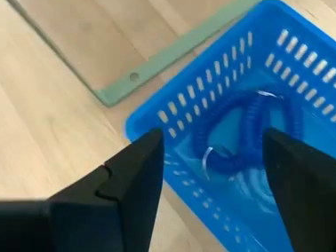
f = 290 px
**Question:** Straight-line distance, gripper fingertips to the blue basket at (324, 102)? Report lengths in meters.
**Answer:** 0.105 meters

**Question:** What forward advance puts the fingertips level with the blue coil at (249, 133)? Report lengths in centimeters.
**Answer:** 7.3 centimeters

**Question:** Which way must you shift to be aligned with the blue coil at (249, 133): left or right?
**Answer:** right

